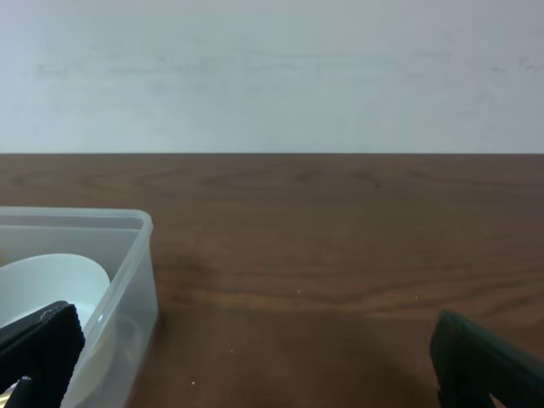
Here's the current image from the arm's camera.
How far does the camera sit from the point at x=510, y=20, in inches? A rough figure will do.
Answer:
About 19 inches.
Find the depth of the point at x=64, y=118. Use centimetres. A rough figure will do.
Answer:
About 59 centimetres.
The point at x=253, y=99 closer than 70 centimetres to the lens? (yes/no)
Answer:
Yes.
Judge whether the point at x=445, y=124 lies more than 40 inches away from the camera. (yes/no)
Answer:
No.
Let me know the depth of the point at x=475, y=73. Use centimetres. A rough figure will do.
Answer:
About 53 centimetres.
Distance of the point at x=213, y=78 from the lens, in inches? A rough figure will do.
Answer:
About 21 inches.
